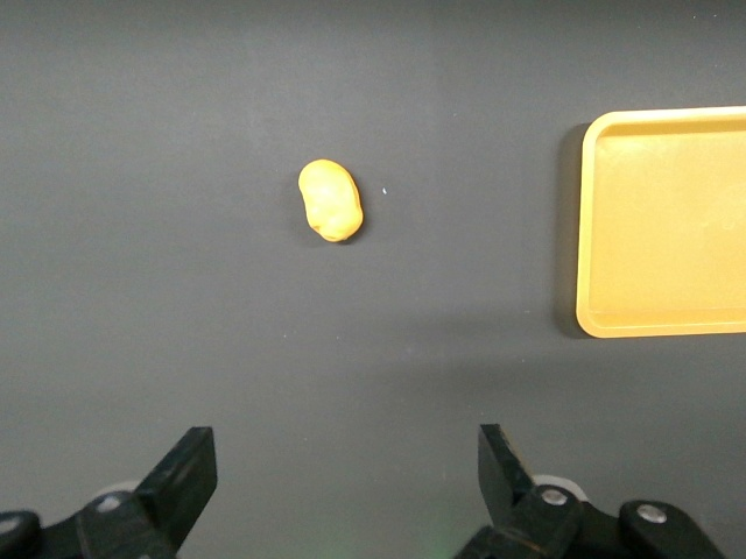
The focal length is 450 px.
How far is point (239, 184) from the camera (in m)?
0.539
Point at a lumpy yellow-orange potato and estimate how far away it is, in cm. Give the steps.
Position in the image: (330, 192)
Edges: (321, 160), (341, 240)
Span in pixels = √((341 - 321)² + (240 - 160)²) = 82 px
True span ≈ 9.1 cm
Depth = focal length · true span / span in pixels = 450 · 9.1 / 82 = 49.9 cm
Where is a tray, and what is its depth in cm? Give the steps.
Position in the image: (661, 249)
Edges: (661, 111), (661, 334)
Span in pixels = 334 - 111 = 223 px
True span ≈ 26.0 cm
Depth = focal length · true span / span in pixels = 450 · 26.0 / 223 = 52.5 cm
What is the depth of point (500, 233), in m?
0.548
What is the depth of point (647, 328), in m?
0.544
